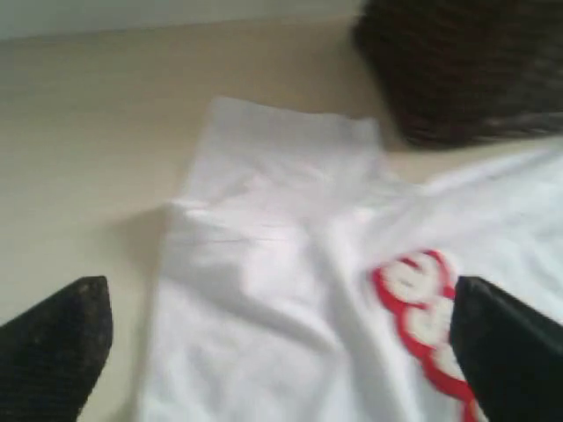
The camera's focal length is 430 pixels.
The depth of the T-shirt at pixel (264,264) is 34 cm.
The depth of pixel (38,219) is 35 cm.
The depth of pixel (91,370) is 11 cm.
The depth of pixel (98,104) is 45 cm.
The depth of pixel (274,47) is 55 cm.
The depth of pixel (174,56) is 51 cm.
